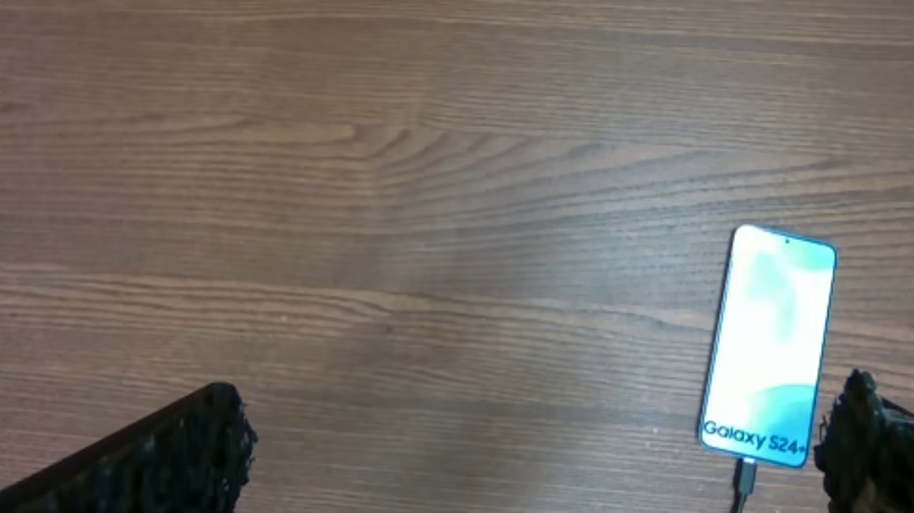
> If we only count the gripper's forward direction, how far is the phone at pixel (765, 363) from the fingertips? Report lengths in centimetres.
26.5 cm from the fingertips.
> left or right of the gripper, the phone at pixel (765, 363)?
Right for the phone at pixel (765, 363).
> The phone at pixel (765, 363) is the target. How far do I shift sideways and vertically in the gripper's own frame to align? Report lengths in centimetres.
It's 15.3 cm right and 21.7 cm down.
